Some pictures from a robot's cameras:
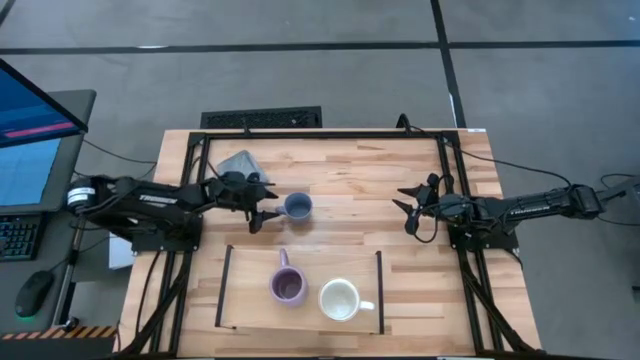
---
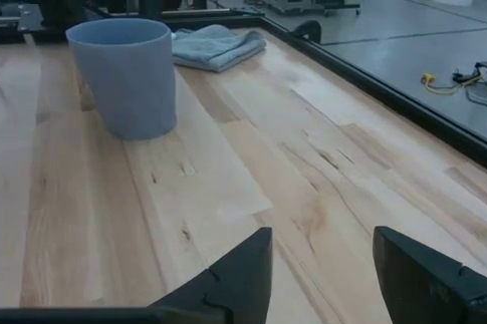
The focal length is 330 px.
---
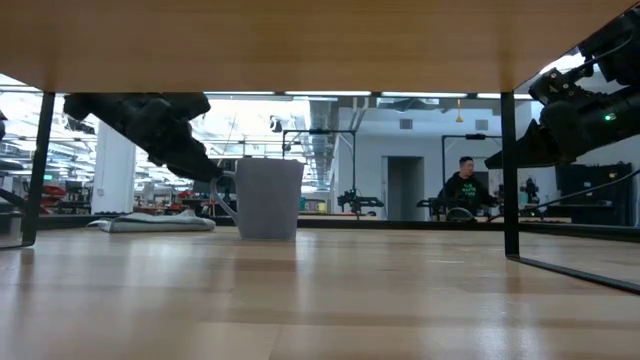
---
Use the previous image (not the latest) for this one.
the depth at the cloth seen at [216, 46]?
Seen from the camera, the cloth seen at [216, 46] lies at a depth of 20.9 inches.
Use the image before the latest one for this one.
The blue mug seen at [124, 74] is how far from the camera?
The distance between the lens and the blue mug seen at [124, 74] is 11.2 inches.
